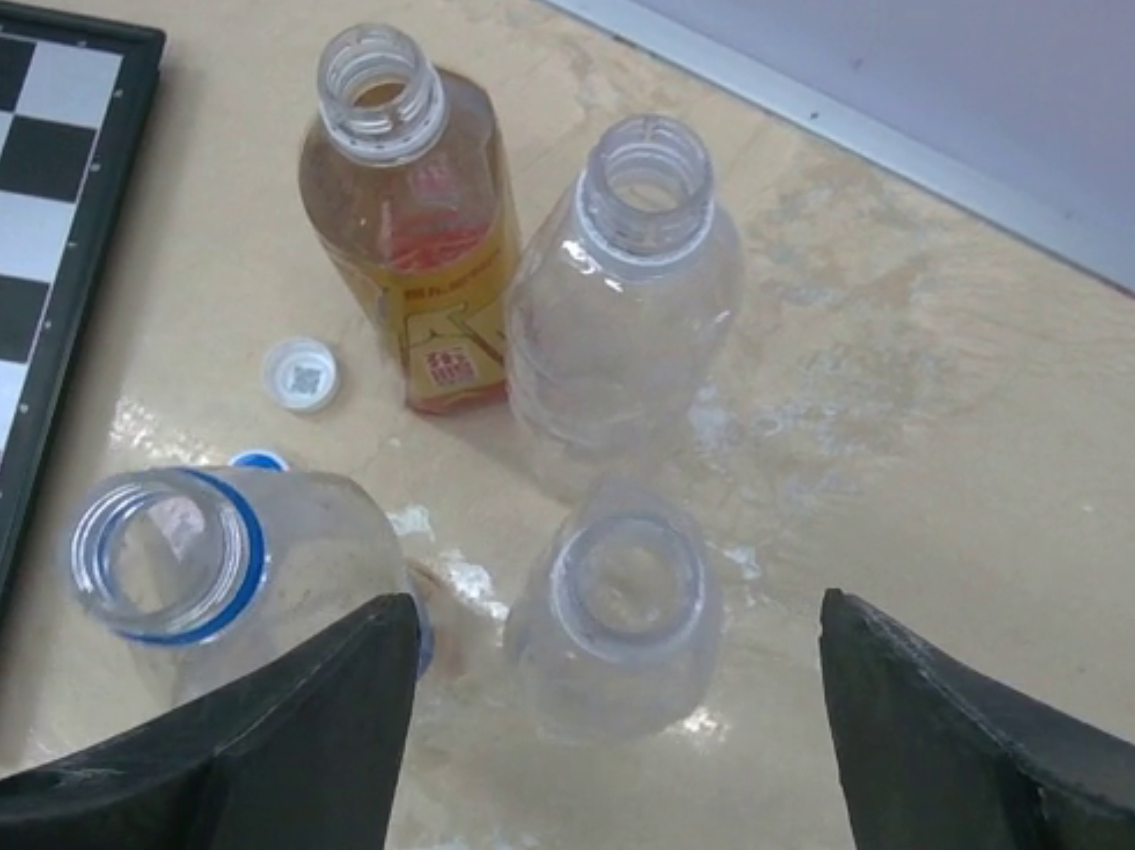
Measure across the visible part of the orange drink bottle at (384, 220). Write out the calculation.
Actual size ≈ 5.5 cm
Endpoints: (316, 233), (508, 198)
Size in the image = √((508 - 316)² + (233 - 198)²) = 195 px
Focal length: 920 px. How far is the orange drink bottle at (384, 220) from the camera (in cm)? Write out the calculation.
Depth = focal length · actual size / size in the image = 920 · 5.5 / 195 = 25.9 cm
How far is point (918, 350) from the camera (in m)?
0.413
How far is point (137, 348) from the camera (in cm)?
38.4
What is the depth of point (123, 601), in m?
0.151
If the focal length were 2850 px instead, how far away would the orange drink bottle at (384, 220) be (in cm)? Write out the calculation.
Depth = focal length · actual size / size in the image = 2850 · 5.5 / 195 = 80.4 cm
